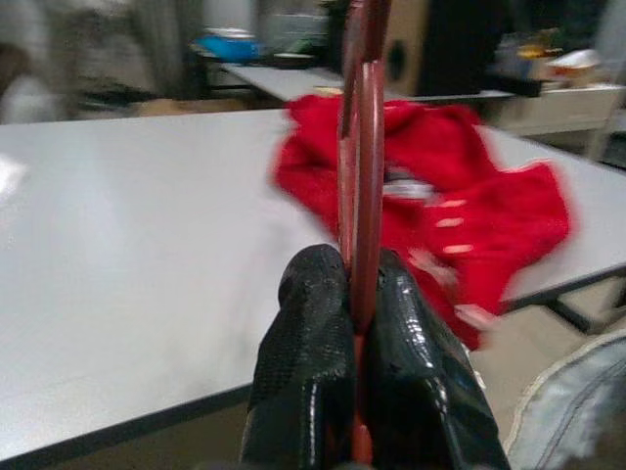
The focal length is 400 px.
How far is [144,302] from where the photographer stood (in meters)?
0.29

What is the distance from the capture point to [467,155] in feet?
1.39

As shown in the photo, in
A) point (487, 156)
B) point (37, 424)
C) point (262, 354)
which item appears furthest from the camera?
point (487, 156)

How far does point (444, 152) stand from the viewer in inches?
16.36

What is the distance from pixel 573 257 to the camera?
37.3cm

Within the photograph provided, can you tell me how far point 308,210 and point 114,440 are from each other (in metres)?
0.28

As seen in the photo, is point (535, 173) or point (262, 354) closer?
point (262, 354)

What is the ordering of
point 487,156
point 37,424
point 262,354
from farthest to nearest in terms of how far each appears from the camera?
point 487,156 → point 37,424 → point 262,354

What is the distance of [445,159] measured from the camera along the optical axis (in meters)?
0.41

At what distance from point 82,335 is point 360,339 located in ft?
0.84

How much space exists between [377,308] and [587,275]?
1.200ft

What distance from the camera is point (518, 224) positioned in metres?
0.35

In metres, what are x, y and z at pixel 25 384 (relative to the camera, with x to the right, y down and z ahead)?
(-0.163, 0.084, 0.224)

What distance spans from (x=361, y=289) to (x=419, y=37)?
1.02m

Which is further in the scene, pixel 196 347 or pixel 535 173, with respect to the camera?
pixel 535 173

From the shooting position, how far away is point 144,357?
0.802 ft

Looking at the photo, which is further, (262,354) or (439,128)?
(439,128)

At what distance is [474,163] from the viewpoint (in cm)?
41.7

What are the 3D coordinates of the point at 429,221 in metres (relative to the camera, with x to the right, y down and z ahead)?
(0.099, -0.011, 0.343)

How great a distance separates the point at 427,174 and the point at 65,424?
0.35 metres

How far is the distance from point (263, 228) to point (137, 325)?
15.7 centimetres

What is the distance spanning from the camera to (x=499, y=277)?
0.29 metres

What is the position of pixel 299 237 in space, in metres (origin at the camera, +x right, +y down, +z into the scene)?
(-0.014, 0.003, 0.379)
